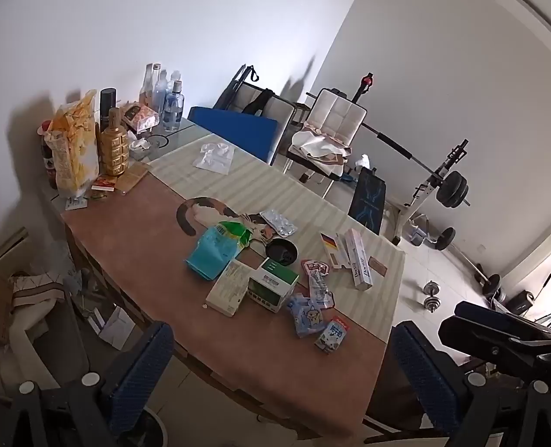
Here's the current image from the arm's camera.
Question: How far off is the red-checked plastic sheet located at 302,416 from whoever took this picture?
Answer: I don't see the red-checked plastic sheet anywhere in the frame.

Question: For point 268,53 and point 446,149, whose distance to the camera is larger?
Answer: point 446,149

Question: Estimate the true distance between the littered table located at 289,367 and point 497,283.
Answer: 3.05 m

